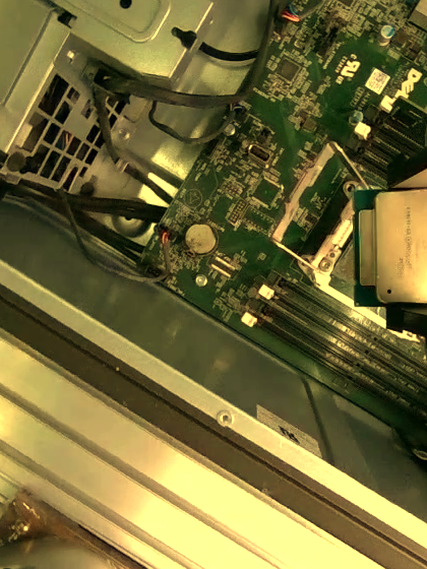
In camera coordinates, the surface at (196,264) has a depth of 0.272 m.
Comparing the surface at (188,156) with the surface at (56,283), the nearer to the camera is the surface at (56,283).
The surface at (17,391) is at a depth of 0.321 m.
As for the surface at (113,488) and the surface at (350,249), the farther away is the surface at (113,488).
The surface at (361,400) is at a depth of 0.265 m.
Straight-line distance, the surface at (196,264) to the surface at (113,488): 0.192 m.
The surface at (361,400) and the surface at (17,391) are 0.258 m apart.
